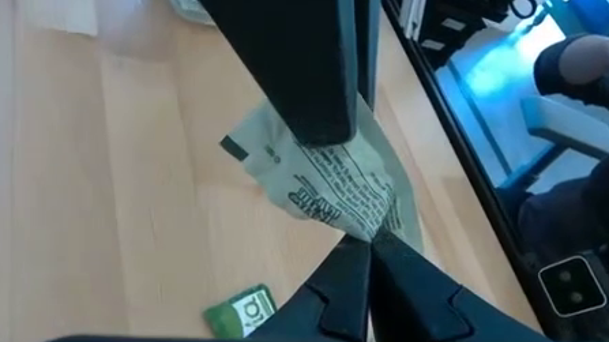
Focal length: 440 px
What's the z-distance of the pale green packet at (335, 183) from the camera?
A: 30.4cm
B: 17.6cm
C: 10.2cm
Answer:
C
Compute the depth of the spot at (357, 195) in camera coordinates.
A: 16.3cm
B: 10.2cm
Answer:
B
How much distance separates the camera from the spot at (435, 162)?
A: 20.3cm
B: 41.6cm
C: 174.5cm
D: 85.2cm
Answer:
B
